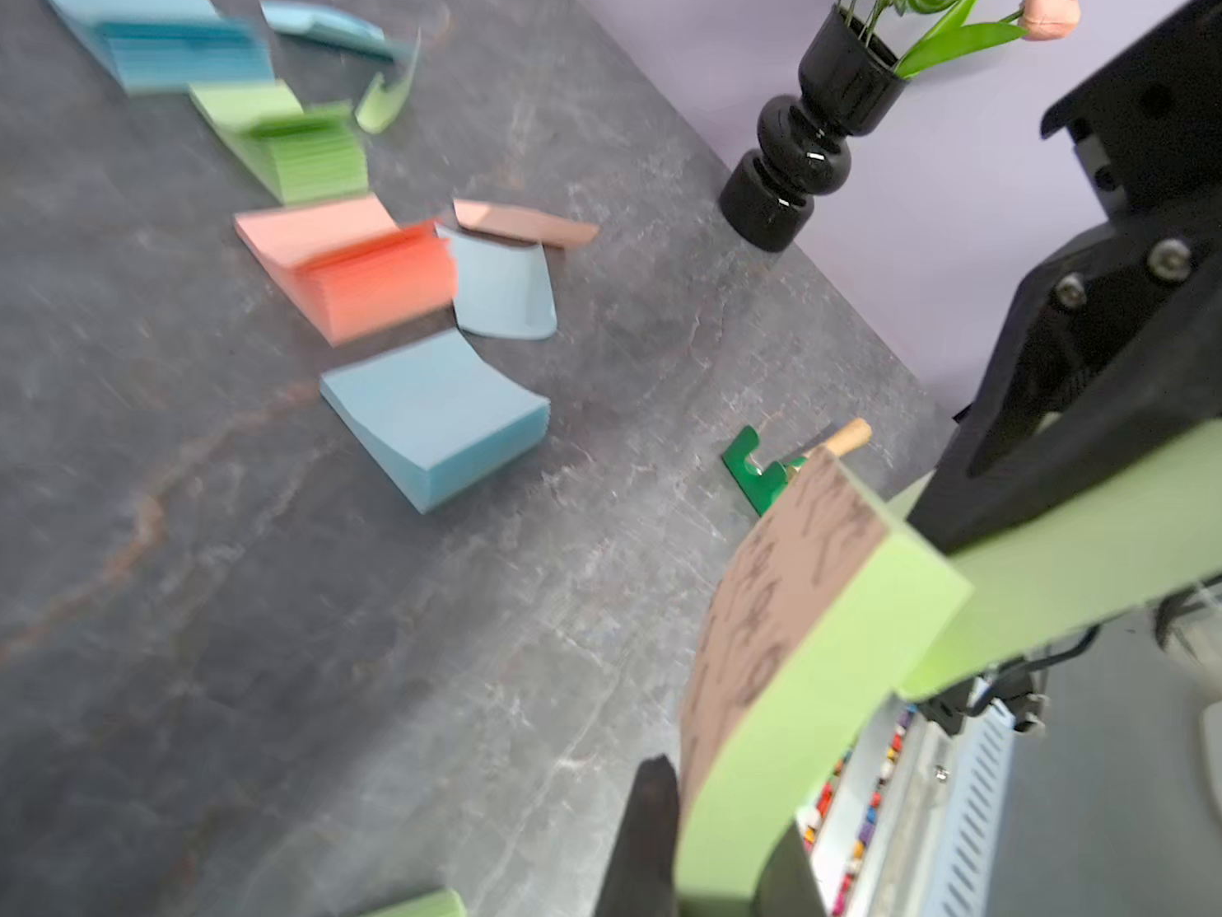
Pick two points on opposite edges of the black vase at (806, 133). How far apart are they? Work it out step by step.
Real size: about 9.5 cm
Edges: (765, 105), (850, 164)
Size in the image = sqrt((850 - 765)^2 + (164 - 105)^2) = 103 px
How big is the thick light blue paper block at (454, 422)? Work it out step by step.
Real size: about 7.8 cm
Edges: (397, 350), (493, 470)
Size in the image = sqrt((493 - 397)^2 + (470 - 350)^2) = 154 px
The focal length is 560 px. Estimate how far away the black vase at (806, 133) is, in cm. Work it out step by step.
Distance = focal length * real size / size in the image = 560 * 9.5 / 103 = 51.7 cm
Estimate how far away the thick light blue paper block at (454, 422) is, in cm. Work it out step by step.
Distance = focal length * real size / size in the image = 560 * 7.8 / 154 = 28.4 cm
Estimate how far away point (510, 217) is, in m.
0.380
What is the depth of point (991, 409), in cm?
9.8
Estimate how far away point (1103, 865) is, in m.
0.384
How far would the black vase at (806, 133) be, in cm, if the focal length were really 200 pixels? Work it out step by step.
Distance = focal length * real size / size in the image = 200 * 9.5 / 103 = 18.4 cm
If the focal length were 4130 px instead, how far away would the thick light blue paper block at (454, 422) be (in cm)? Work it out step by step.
Distance = focal length * real size / size in the image = 4130 * 7.8 / 154 = 209.2 cm
